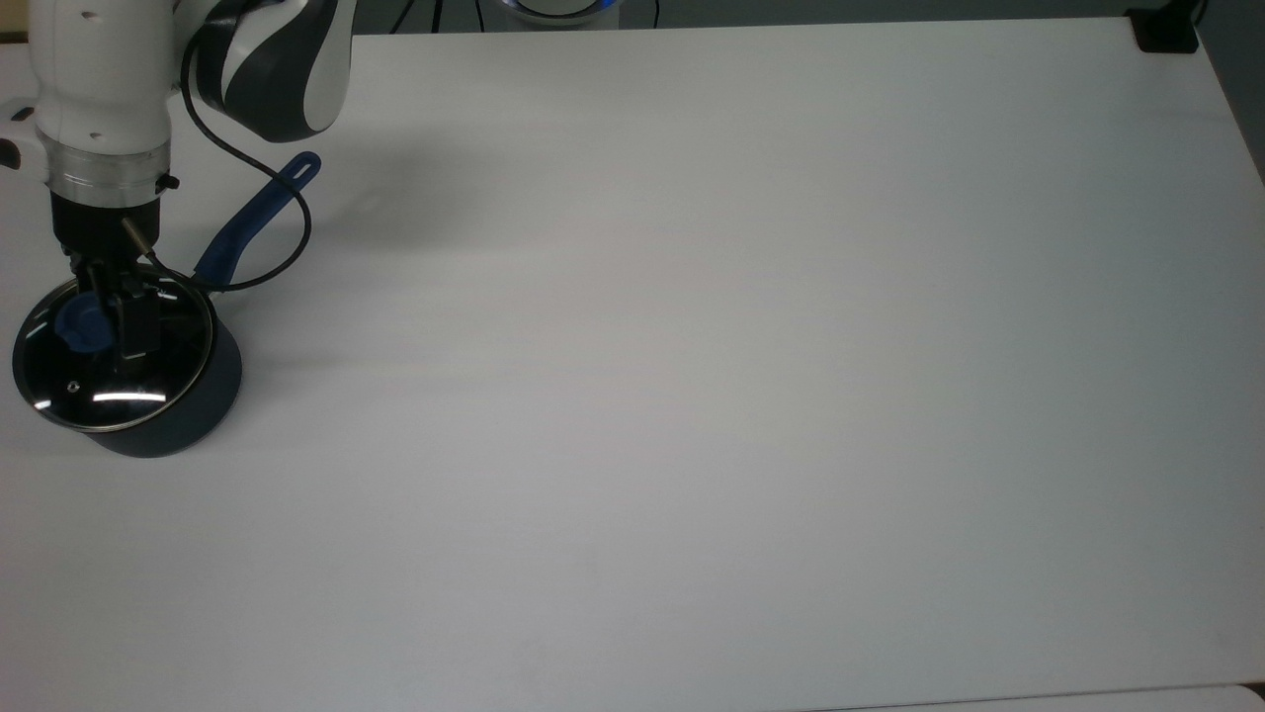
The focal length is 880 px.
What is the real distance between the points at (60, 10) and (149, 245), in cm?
19.9
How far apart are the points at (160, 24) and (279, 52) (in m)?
0.076
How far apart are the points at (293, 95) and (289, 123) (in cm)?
2.5
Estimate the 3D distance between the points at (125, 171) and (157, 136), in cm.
3.4
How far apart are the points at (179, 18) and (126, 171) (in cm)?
11.7
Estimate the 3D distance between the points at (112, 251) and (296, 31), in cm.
22.5
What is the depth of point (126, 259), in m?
0.692
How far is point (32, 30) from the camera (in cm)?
57.1
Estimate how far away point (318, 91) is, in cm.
65.7
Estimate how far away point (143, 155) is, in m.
0.638
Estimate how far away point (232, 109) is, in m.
0.663
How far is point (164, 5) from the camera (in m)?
0.589
